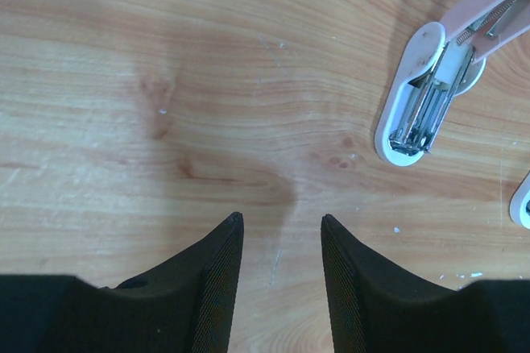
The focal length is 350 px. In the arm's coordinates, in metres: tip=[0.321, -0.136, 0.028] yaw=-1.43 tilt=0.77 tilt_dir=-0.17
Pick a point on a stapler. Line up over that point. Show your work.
Stapler: at (427, 101)
Going straight down, the gripper lands at: (269, 209)
Offset right in the image ~ 0.071 m
Offset up in the image ~ 0.053 m
Image right, in the arm's axes = (cos(yaw), sin(yaw)) = (cos(-1.43), sin(-1.43)) = (0.140, -0.990)
Image up, in the arm's axes = (-sin(yaw), cos(yaw)) = (0.990, 0.140)
Move = offset right * image right + offset up * image up = 0.071 * (0.140, -0.990) + 0.053 * (0.990, 0.140) = (0.062, -0.063) m
Target = tip + move = (0.321, -0.136) + (0.062, -0.063) = (0.383, -0.199) m
Length of the move = sqrt(0.062**2 + (-0.063)**2) = 0.088 m
Lined up already (within 0.02 m)? 0.088 >= 0.02, so no
